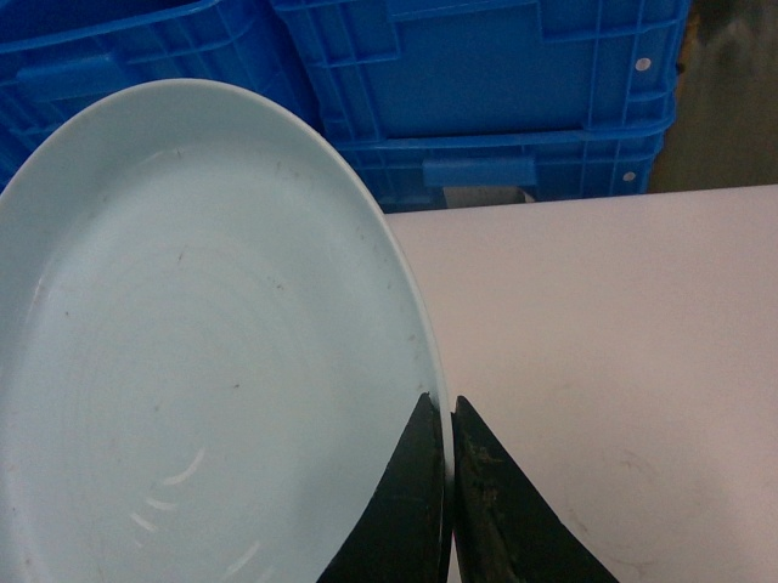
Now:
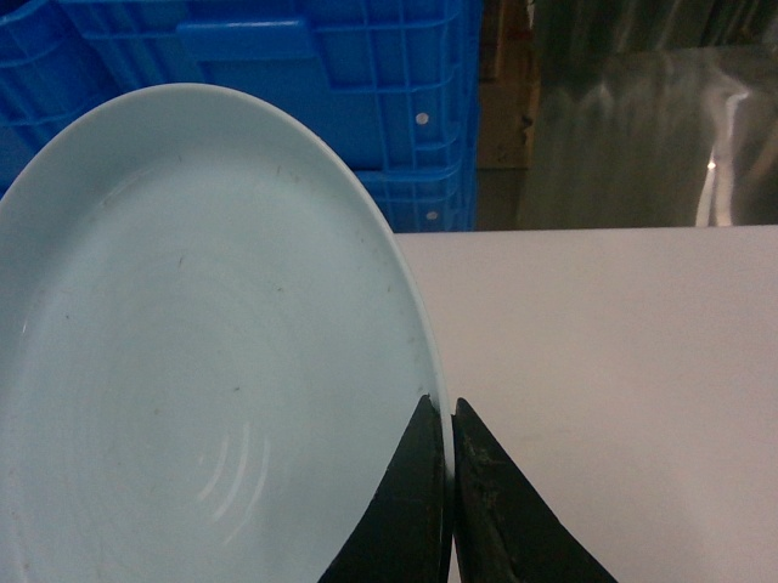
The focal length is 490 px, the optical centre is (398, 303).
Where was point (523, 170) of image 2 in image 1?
hidden
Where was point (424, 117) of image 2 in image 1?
[646, 62]
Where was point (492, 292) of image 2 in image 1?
[725, 255]
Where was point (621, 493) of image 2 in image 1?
out of view
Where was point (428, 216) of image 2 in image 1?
[625, 178]
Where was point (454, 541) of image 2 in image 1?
on the gripper
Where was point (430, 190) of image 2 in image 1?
[636, 146]
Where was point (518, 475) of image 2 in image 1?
on the gripper
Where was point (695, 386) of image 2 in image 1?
out of view
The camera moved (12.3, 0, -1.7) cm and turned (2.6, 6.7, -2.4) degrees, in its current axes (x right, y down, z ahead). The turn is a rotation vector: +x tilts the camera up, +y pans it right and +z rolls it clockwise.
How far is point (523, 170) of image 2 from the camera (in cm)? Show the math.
Match in image 1: hidden, so can't triangulate
Depth ≈ 101.5 cm
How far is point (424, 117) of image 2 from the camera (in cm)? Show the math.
Match in image 1: (646, 62)
Lens distortion: small
With the camera's turn undone = (646, 62) rotated by (-2.6, -6.7, 2.4) degrees = (582, 109)
Disparity in x = 582 - 424 = 158 px
Pixels from centre = 582 - 398 = 184 px
Depth = (focal length * move right - pixels from centre * move ahead) / disparity = (490 * 12.3 - 184 * (-1.7)) / 158 = (6027 - (-312.8)) / 158 = 6339.8 / 158 = 40.1 cm
